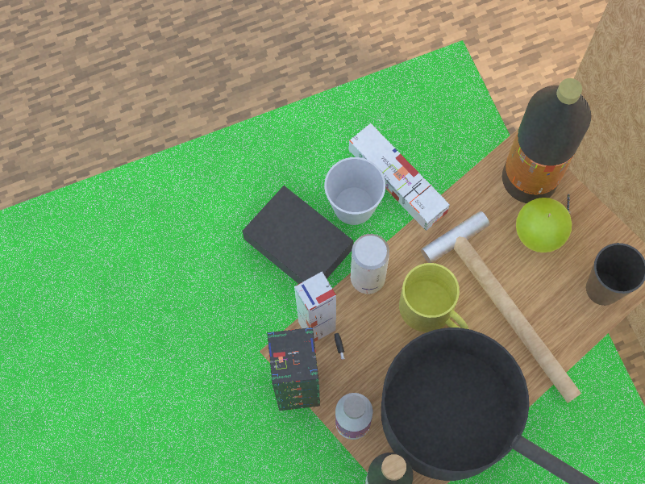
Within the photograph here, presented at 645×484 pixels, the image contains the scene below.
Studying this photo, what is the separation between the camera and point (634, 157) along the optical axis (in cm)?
207.3

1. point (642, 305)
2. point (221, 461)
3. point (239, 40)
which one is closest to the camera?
point (221, 461)

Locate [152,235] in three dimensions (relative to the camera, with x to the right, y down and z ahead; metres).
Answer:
(-0.262, -0.011, 1.718)

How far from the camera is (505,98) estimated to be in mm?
2589

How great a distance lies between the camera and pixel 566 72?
260.9cm

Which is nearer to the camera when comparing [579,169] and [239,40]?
[579,169]

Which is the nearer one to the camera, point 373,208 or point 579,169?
point 373,208

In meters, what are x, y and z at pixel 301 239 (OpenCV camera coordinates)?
(-0.032, -0.004, 1.669)

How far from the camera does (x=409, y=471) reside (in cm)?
144.7

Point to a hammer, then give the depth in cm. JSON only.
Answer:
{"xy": [500, 298], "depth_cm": 165.4}

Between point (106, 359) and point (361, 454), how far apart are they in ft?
1.32

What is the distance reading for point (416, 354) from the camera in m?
1.63

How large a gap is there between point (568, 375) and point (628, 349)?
2.731ft

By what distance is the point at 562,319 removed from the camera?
5.477 ft

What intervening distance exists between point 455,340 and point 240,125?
490mm

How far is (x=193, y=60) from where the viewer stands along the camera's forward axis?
2626mm

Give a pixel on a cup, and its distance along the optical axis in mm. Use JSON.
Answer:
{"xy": [355, 189], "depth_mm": 1735}

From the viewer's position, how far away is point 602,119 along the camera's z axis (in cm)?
214.9

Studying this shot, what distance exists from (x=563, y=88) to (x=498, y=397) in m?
0.47
